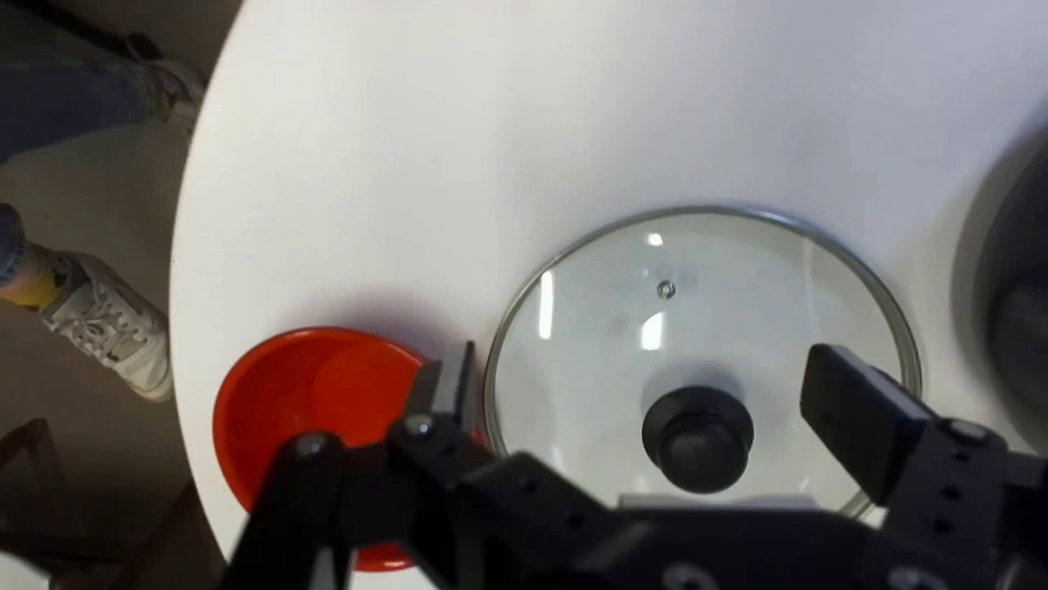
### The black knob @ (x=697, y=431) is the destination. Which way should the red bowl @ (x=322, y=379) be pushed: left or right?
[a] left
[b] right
b

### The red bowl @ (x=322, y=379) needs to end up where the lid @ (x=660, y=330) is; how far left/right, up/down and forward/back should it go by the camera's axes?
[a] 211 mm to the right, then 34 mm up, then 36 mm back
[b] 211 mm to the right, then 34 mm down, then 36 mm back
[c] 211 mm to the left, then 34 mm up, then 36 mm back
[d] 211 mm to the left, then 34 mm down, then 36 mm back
a

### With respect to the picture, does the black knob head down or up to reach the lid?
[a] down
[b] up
b

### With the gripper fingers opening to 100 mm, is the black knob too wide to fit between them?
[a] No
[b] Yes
a

